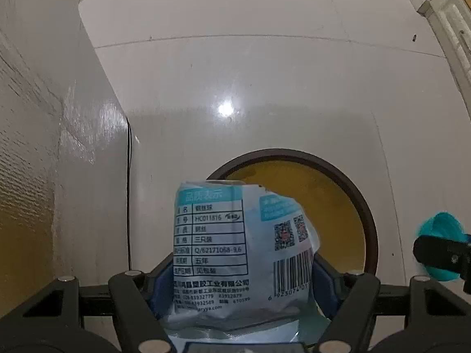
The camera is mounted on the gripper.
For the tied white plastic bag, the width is 0.057 meters.
